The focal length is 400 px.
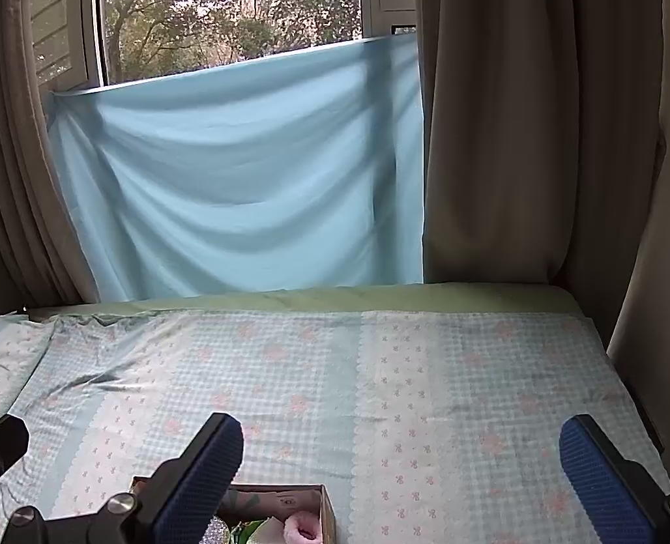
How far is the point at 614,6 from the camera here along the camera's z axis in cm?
56.6

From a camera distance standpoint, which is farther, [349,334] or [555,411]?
[349,334]

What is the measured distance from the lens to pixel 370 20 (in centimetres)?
90.8

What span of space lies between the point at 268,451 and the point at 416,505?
27.7 cm

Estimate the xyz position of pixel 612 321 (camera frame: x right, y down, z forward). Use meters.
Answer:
(0.769, 0.126, 0.912)

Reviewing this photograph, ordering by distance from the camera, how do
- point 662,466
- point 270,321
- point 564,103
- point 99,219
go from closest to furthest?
point 662,466
point 564,103
point 270,321
point 99,219

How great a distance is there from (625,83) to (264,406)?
1.041 meters

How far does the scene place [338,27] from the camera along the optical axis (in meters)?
0.949

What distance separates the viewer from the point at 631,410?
0.565 meters

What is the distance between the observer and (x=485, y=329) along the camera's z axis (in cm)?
82.8

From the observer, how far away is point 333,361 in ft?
2.697

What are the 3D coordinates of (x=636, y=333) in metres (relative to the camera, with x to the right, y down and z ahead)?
(0.771, 0.147, 0.807)

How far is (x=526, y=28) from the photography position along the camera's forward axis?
2.052ft

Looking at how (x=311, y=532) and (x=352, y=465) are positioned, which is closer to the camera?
(x=311, y=532)

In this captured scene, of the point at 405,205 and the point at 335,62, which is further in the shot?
the point at 405,205

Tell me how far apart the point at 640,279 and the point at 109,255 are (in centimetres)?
172.4

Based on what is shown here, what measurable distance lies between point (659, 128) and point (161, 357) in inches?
51.11

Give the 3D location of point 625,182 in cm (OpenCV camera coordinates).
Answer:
(66.7, -23.2, 74.2)

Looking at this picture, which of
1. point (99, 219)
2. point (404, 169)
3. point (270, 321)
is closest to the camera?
point (270, 321)

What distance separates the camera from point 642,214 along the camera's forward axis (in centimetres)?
74.8

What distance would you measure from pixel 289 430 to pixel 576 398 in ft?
1.788

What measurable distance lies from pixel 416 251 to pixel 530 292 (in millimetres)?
392

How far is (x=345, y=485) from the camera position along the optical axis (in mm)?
577
